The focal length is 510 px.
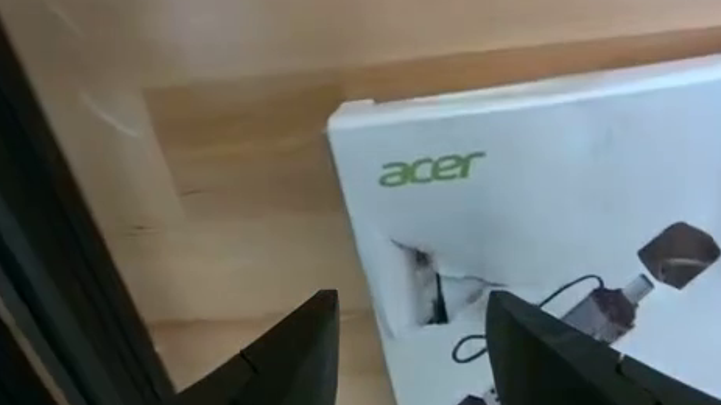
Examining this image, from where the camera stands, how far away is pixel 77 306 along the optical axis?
0.593ft

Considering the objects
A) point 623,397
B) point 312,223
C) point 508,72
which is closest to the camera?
point 623,397

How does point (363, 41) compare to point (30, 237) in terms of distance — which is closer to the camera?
point (363, 41)

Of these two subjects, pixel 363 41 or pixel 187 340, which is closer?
pixel 363 41

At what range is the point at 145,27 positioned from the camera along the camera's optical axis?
13.6 centimetres

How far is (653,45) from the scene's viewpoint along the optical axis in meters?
0.117

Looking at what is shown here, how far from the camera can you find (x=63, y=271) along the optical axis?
6.83 inches

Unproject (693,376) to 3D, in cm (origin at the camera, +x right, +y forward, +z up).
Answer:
(9.3, 13.6, -4.9)

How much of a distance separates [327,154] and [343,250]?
34 millimetres

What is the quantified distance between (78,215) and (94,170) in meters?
0.017

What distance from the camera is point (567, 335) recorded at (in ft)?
0.264

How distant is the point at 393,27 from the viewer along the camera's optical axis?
0.126 m

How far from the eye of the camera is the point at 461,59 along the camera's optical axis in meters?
0.126

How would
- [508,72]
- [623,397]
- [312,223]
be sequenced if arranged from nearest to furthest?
[623,397], [508,72], [312,223]

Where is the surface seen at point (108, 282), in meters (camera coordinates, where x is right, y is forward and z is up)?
(-0.089, 0.178, -0.028)

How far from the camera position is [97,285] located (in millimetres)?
178

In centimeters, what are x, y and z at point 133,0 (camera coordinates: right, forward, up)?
(-5.9, 13.3, 5.2)

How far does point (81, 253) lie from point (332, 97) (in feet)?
0.339

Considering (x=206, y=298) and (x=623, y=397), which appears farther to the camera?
(x=206, y=298)

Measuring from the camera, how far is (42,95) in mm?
148

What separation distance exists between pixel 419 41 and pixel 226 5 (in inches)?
1.97

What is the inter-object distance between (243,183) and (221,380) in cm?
9.6

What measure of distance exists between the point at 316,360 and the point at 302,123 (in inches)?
3.16
